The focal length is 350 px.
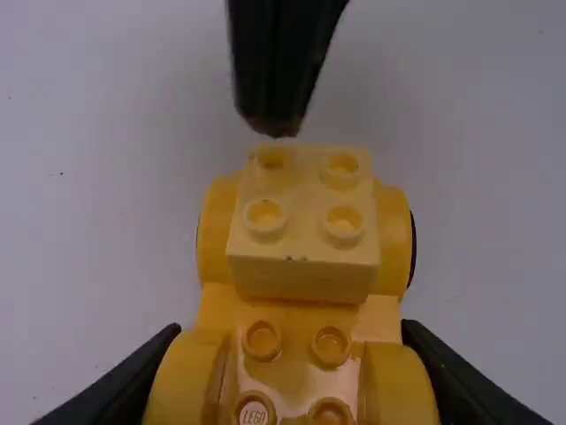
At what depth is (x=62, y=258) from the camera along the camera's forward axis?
115 millimetres

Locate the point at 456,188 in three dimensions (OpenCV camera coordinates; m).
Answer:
(0.065, -0.011, 0.133)

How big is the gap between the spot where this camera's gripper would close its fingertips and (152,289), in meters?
0.048

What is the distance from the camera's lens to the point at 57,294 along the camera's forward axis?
10.8 centimetres

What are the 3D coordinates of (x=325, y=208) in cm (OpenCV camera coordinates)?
(0.8, -0.2, 7.9)

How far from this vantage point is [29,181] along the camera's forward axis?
0.133m

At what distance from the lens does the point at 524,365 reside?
9.8 cm

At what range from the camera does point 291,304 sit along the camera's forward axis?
86 mm

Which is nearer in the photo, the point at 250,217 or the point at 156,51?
the point at 250,217

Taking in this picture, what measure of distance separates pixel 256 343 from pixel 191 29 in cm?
18.5

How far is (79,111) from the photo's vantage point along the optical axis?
15.7 cm

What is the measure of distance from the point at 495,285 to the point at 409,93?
0.324 ft

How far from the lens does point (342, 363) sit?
8.0cm

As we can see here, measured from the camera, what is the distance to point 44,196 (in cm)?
13.0

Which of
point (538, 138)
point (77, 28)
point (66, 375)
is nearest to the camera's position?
point (66, 375)

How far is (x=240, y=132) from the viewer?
149 mm

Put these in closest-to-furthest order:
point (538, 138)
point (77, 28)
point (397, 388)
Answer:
point (397, 388) < point (538, 138) < point (77, 28)

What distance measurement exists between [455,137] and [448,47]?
73mm

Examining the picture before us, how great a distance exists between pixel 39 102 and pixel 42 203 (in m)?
0.063

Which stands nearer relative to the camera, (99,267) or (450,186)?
(99,267)

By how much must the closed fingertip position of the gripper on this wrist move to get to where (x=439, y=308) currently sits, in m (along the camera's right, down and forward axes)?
(0.046, -0.006, 0.012)

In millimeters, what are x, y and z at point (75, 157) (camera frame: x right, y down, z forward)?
(-89, -24, 141)

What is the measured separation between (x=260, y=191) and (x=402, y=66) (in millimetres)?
137

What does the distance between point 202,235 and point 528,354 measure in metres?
0.099

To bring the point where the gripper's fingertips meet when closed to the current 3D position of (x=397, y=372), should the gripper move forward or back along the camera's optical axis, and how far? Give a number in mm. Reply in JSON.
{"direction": "back", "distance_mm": 25}

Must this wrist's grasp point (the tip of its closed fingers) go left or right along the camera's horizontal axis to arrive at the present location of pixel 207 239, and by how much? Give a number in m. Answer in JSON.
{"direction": "left", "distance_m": 0.022}

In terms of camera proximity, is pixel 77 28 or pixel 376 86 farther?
pixel 77 28
